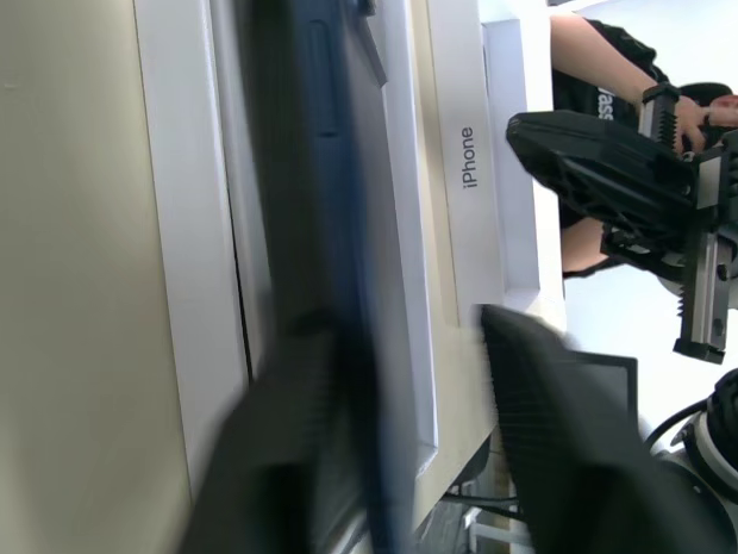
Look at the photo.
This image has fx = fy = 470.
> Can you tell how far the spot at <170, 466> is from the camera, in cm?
about 10.6 cm
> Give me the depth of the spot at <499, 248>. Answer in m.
about 0.266 m
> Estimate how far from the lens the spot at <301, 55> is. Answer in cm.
about 8.0 cm
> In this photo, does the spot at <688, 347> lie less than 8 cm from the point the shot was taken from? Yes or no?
no
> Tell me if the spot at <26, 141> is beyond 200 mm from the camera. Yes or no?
no
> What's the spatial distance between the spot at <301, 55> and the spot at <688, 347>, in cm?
about 16.1 cm
